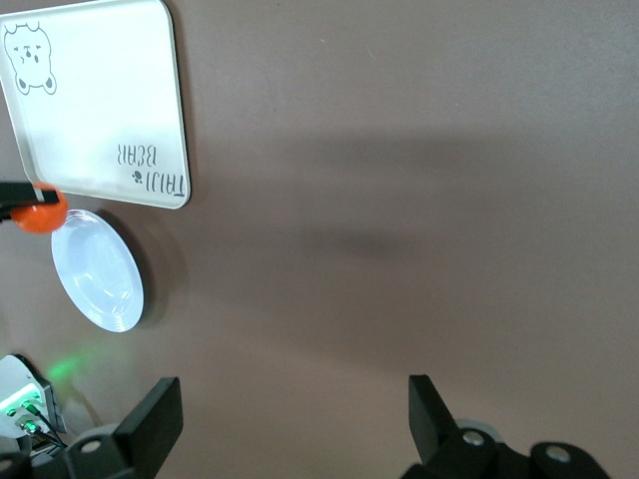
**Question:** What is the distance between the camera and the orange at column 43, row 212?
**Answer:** 496 mm

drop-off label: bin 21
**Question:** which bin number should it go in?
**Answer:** bin 21

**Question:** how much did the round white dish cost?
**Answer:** can't tell from the photo

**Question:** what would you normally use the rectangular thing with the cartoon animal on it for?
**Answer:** carrying or serving things

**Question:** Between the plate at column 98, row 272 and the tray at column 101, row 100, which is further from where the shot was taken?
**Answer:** the plate

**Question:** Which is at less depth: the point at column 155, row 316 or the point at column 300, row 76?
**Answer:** the point at column 300, row 76

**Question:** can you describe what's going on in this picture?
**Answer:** a white tray with a cartoon animal drawing and a shiny white dish sit on a plain brownish surface, with a round orange object by a black gripper-like part at the left edge. black gripper fingers show along the bottom, and a device with a green light is in the lower left corner. most of the right side of the surface is empty.

